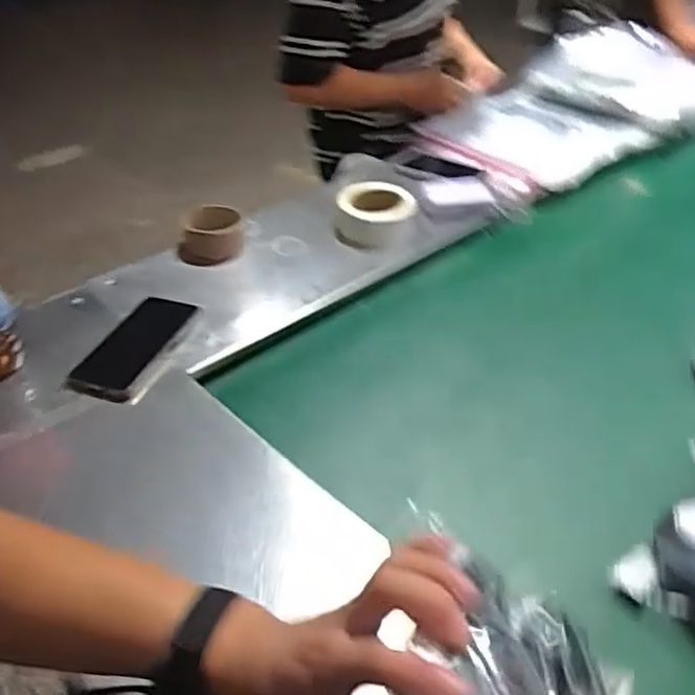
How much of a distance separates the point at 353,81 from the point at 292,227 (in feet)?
1.49

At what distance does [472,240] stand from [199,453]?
592mm

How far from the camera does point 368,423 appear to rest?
2.553 ft

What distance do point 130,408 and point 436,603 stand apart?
0.48 m

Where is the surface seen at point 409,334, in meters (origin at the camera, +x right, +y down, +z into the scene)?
(0.080, -0.017, 0.910)

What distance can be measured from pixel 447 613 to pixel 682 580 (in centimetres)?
31.3

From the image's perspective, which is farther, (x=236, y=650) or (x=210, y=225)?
(x=210, y=225)

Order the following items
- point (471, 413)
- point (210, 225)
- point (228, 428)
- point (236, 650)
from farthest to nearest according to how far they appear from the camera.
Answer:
point (210, 225)
point (471, 413)
point (228, 428)
point (236, 650)

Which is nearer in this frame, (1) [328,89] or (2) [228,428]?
(2) [228,428]

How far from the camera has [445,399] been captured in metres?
0.82

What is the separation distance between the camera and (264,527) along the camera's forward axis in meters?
0.62

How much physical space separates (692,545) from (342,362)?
418mm

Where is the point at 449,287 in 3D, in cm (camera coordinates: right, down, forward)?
(14.5, -8.6, 101.0)

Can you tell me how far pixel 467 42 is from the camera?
1.50 m

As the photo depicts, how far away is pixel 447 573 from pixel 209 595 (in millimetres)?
165

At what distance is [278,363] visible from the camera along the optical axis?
2.739 feet

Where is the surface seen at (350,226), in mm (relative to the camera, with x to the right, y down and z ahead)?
(4, -173, 1015)

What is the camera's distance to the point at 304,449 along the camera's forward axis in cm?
73.9

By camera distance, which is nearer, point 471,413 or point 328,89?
point 471,413

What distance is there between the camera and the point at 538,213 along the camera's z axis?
3.720 feet

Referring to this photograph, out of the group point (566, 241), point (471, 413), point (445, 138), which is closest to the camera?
point (471, 413)

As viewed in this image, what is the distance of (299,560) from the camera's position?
598mm

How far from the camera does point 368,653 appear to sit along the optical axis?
348 mm
